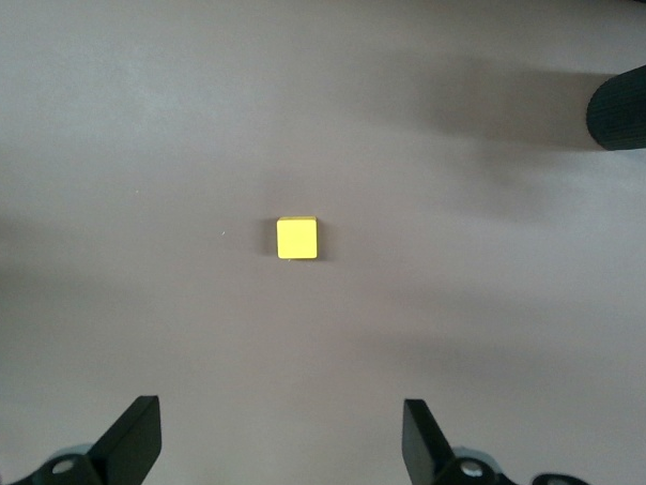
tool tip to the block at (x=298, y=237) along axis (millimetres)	367
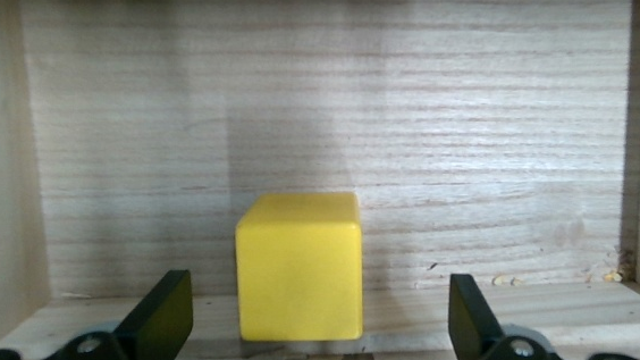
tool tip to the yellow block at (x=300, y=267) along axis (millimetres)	11
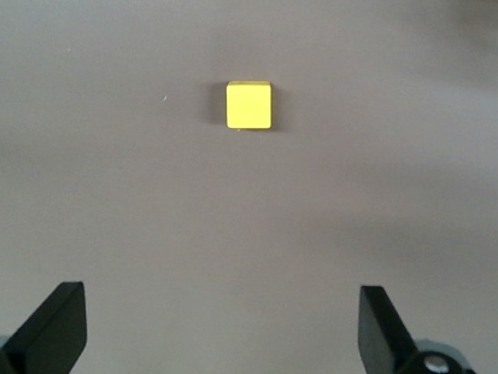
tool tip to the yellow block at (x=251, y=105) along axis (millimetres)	367
